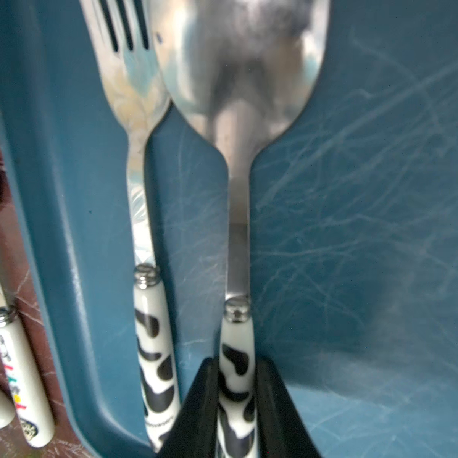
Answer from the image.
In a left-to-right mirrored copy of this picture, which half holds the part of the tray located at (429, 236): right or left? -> Left.
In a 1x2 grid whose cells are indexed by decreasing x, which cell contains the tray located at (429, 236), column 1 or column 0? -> Column 0.
